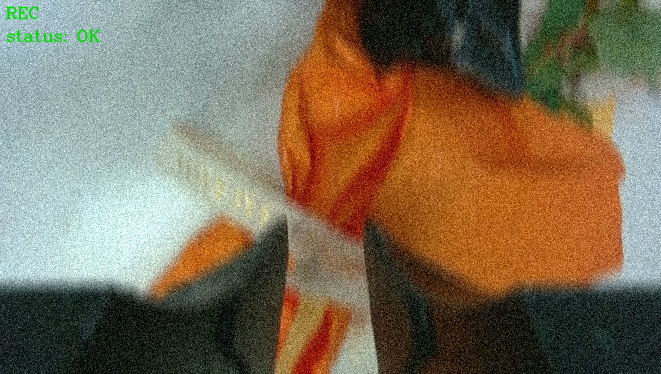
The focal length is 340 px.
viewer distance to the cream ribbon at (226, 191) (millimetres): 168
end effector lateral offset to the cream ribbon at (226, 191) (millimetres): left 49
